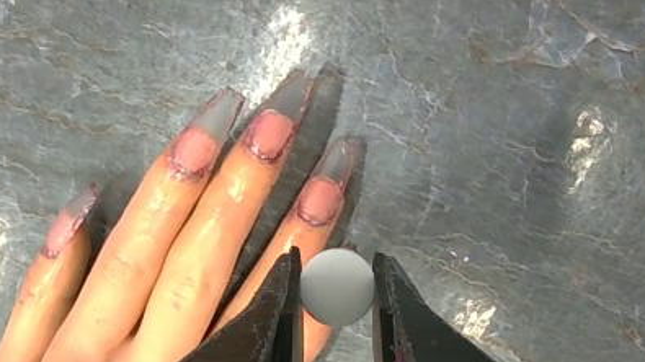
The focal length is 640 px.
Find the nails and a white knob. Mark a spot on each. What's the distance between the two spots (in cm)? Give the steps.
Nails: at (268, 134), depth ≈ 15.6 cm
White knob: at (337, 287), depth ≈ 14.0 cm
Offset across the image ≈ 3.9 cm
Depth offset = 15.6 − 14.0 = 1.6 cm
Straight-line distance = √(offset across the image² + depth offset²) = √(3.9² + 1.6²) = 4.2 cm
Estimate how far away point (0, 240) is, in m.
0.212
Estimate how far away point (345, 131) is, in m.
0.173
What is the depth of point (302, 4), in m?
0.167
